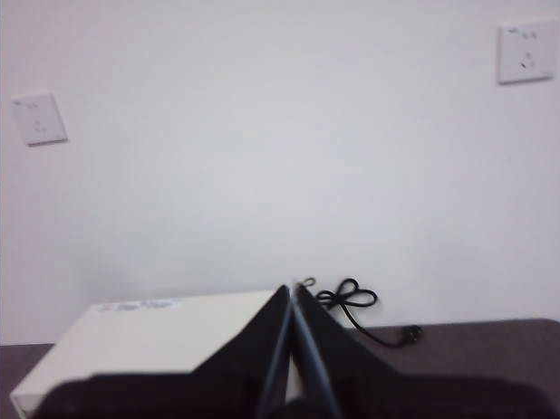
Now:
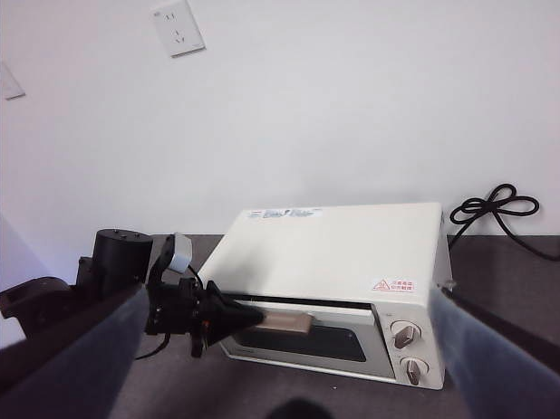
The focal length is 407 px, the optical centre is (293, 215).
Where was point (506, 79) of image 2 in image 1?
[343, 189]
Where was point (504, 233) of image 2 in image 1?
[352, 326]
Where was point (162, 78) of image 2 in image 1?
[13, 165]
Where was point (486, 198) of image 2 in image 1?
[334, 291]
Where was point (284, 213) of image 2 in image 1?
[139, 305]
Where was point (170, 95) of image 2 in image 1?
[20, 183]
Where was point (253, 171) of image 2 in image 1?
[108, 267]
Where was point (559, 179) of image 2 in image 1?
[390, 274]
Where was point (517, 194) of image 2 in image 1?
[360, 287]
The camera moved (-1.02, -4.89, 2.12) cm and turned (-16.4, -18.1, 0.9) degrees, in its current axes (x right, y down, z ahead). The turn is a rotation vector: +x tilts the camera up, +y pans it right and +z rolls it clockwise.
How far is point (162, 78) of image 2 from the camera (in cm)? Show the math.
Match in image 1: (13, 165)
Lens distortion: small
Corrected for the turn = (13, 165) rotated by (16.4, 18.1, -0.9) degrees = (159, 59)
Disparity in y = 59 - 78 = -19 px
Pixels from centre = 59 - 215 = -156 px
Depth = (focal length × move down - pixels from centre × move ahead) / disparity = (407 × (-4.89) - (-156) × 2.12) / (-19) = (-1990.23 - (-330.72)) / (-19) = -1659.51 / (-19) = 87.3 cm
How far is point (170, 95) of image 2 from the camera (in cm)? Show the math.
Match in image 1: (20, 183)
Lens distortion: small
Corrected for the turn = (20, 183) rotated by (16.4, 18.1, -0.9) degrees = (167, 76)
Disparity in y = 76 - 95 = -19 px
Pixels from centre = 76 - 215 = -139 px
Depth = (focal length × move down - pixels from centre × move ahead) / disparity = (407 × (-4.89) - (-139) × 2.12) / (-19) = (-1990.23 - (-294.68)) / (-19) = -1695.55 / (-19) = 89.2 cm
